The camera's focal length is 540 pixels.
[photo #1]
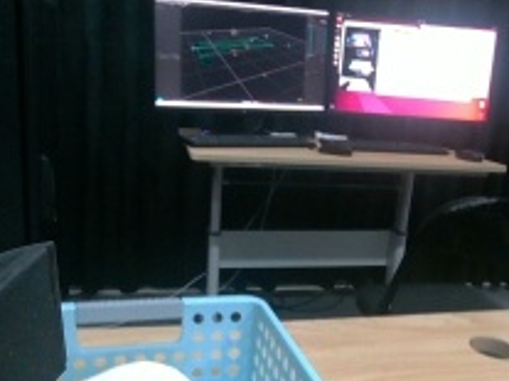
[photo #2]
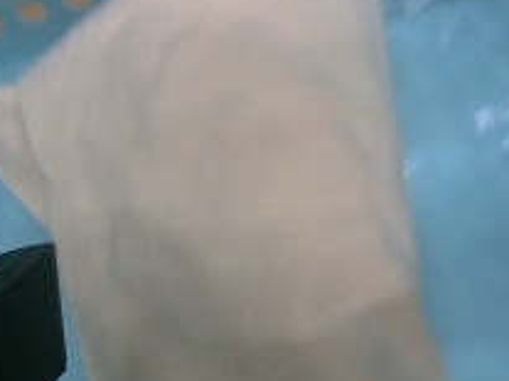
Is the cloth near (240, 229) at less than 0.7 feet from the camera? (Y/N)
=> Y
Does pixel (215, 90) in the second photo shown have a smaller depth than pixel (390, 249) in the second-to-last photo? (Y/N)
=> Y
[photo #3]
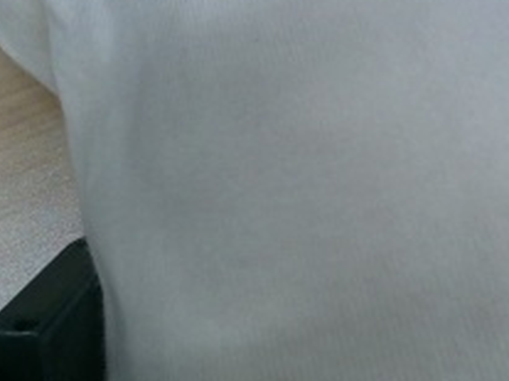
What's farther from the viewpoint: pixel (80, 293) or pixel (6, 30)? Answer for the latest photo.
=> pixel (6, 30)
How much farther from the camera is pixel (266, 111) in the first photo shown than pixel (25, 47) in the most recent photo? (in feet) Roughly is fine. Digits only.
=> 6
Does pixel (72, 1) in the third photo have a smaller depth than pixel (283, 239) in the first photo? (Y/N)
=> Y
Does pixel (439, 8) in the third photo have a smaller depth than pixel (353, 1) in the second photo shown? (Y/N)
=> Y
